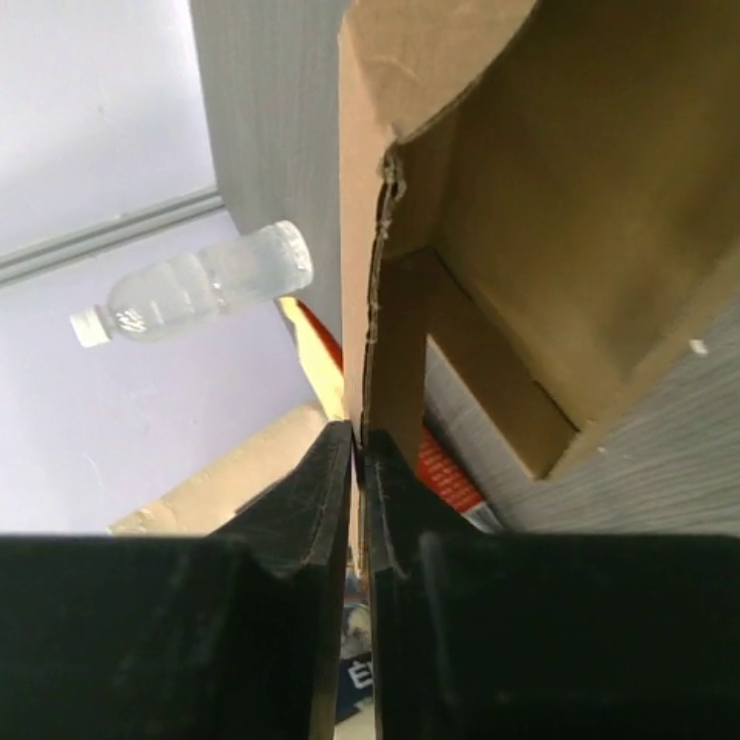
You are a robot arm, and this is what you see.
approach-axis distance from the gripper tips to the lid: 10.5 in
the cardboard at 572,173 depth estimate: 7.9 in
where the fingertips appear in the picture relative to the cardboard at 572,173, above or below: below
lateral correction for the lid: left
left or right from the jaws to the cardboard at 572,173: right
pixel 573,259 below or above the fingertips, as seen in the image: above
